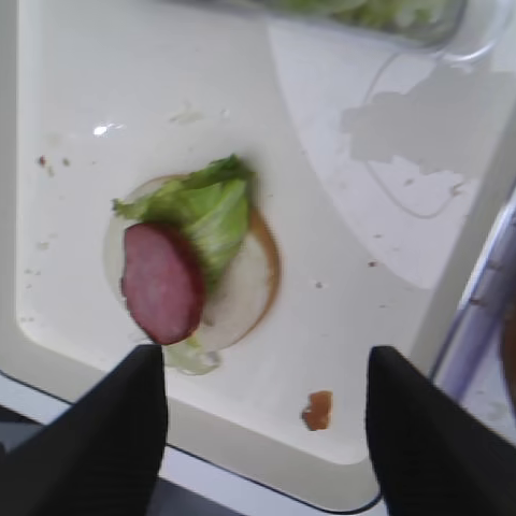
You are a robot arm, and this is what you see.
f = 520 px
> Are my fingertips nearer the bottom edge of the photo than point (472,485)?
No.
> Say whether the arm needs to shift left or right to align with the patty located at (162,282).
Left, judging by the image.
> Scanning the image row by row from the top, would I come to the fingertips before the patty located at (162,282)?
No.
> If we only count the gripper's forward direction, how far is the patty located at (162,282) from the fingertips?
Around 116mm forward.
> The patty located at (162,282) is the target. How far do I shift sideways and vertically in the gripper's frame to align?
The gripper should go 47mm left and 31mm down.
